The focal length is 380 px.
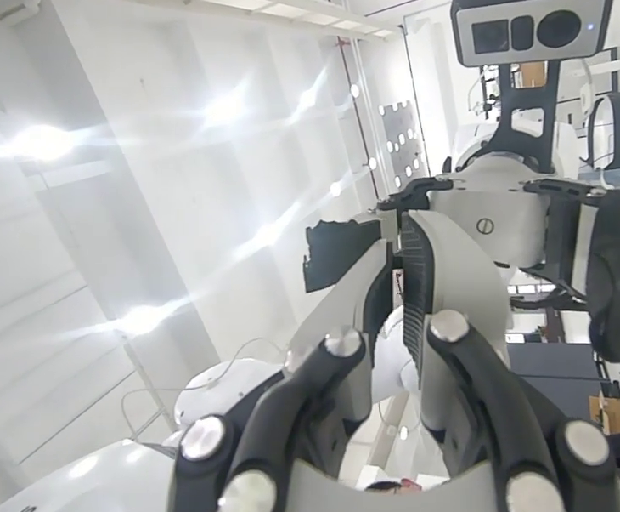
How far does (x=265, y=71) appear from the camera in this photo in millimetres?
5733

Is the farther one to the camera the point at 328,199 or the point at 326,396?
the point at 328,199

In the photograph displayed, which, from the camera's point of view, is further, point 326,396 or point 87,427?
point 87,427

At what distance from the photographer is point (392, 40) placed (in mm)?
6483

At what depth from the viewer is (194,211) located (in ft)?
16.572

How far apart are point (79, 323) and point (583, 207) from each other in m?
5.269

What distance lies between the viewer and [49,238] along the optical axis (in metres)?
4.588

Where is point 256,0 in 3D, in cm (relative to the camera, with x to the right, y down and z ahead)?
(-63.7, -336.5, 507.0)

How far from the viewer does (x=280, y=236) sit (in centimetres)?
589.4

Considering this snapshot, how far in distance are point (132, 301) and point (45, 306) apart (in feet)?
2.349

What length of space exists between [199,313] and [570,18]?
518.0 centimetres

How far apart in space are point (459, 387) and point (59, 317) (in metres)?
5.234

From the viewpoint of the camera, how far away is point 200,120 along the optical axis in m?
5.117

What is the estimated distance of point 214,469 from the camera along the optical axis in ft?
0.248

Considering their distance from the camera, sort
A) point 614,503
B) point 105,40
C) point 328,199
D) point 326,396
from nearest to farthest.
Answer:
1. point 614,503
2. point 326,396
3. point 105,40
4. point 328,199

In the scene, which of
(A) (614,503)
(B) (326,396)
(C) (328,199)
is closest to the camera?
(A) (614,503)

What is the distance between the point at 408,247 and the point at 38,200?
5146mm

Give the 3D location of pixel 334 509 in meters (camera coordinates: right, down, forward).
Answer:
(0.005, 0.040, 0.063)

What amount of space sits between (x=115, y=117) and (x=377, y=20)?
464.9 cm

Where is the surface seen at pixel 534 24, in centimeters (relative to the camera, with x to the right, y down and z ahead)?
(9.5, -9.9, 13.8)

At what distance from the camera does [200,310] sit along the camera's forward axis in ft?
16.676

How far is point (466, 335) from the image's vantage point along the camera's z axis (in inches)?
3.12

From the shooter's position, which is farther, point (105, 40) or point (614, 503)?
point (105, 40)
